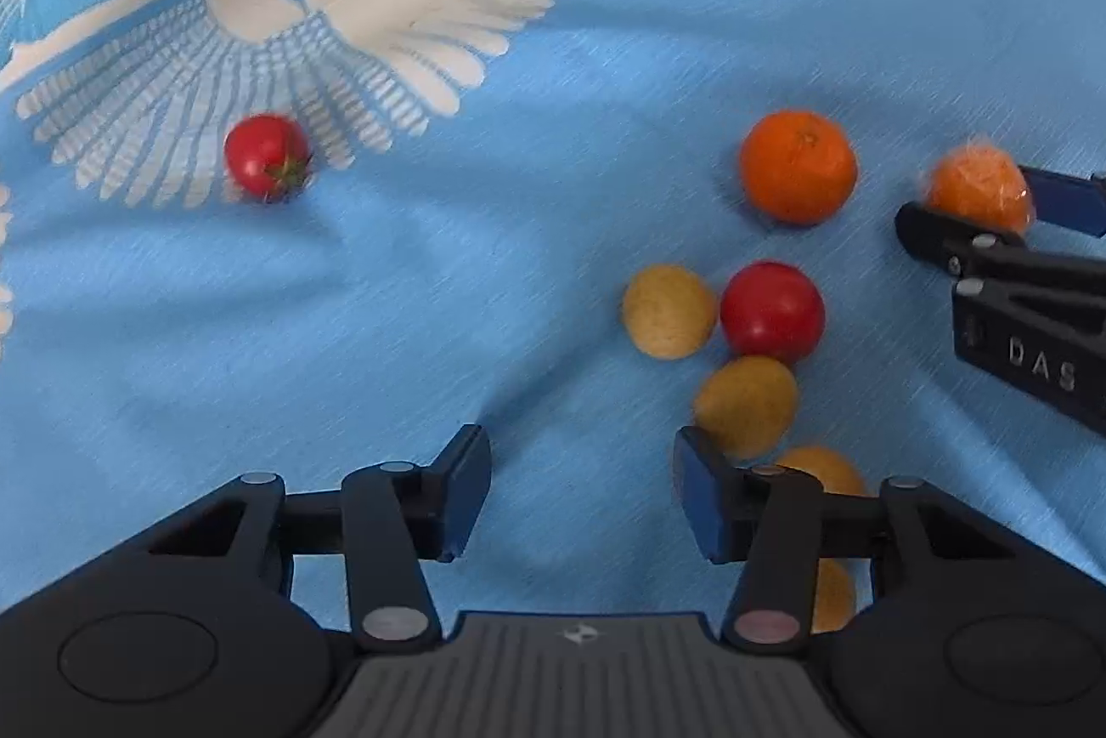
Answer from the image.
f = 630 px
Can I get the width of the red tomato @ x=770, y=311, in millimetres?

31 mm

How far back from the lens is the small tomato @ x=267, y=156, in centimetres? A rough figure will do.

19 cm

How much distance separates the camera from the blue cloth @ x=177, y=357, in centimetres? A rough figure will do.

17 cm

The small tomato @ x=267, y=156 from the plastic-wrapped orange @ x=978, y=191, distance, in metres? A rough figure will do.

0.23 m

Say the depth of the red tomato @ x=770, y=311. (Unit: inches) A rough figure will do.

7 in

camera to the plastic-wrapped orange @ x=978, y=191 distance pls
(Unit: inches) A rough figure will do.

7 in

